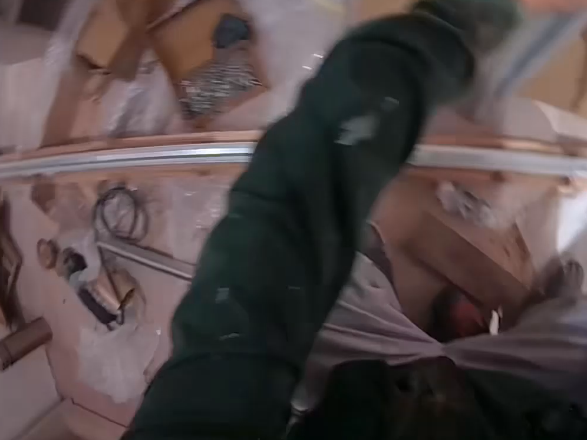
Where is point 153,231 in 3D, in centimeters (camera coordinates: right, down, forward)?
(-31.1, 2.4, 76.6)

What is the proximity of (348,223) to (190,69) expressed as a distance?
555mm

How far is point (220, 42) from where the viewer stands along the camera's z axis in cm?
62.4

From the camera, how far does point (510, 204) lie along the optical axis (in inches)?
21.80

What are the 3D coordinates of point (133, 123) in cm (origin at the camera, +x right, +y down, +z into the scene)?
(-33.7, -19.7, 68.4)

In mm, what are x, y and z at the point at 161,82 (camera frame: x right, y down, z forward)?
(-274, -275, 665)

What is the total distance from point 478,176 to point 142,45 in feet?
2.15

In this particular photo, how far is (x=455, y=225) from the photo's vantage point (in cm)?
60.7

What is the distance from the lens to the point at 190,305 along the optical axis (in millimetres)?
208

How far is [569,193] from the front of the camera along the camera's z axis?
1.709 feet

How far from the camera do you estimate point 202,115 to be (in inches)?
26.09

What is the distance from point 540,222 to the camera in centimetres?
54.6

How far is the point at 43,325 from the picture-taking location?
2.966ft

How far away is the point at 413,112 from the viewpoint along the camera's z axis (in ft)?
0.77
